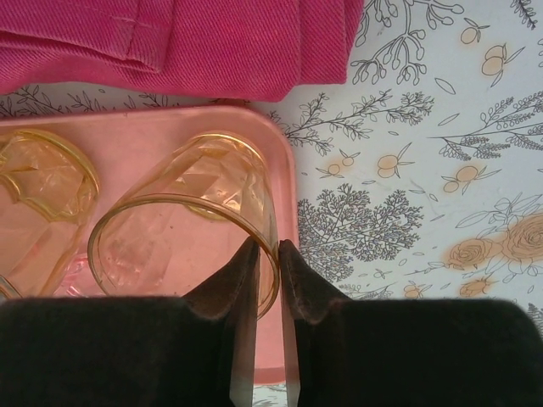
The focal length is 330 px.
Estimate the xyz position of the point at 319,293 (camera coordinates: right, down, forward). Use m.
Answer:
(0.012, 0.023, 0.084)

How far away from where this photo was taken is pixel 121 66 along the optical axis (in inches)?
5.33

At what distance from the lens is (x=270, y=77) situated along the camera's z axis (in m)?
0.14

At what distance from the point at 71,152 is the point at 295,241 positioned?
13.9 centimetres

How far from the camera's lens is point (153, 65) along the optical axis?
0.13m

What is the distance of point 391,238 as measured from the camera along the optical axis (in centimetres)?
22.2

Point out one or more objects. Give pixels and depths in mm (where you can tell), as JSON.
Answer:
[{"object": "magenta cloth", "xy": [170, 42], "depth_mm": 137}, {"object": "amber glass", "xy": [182, 225]}, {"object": "orange glass", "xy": [39, 182]}]

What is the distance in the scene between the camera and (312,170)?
19.3cm

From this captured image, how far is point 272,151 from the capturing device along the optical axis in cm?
18.2

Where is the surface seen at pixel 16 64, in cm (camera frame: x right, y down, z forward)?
(-10.0, -5.4, 12.9)

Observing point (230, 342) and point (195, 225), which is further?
point (195, 225)

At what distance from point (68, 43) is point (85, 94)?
0.155ft

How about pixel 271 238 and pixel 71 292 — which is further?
pixel 71 292

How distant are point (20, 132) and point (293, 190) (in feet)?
0.47

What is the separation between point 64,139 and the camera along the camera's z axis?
0.18 m

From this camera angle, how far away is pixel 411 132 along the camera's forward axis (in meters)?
0.18

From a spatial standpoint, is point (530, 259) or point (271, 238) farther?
point (530, 259)
